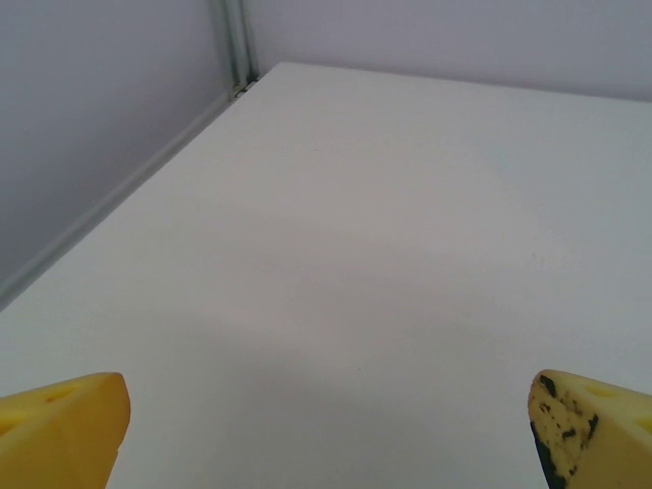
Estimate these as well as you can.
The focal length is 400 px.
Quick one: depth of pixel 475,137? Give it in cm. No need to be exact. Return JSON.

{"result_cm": 33}

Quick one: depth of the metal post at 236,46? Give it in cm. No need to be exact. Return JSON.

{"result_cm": 47}

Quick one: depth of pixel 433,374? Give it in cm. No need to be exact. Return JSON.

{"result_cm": 19}

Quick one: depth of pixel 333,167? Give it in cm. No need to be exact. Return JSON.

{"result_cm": 31}

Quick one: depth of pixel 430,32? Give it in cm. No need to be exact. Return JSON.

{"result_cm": 41}

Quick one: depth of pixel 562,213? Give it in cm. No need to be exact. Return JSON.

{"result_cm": 26}

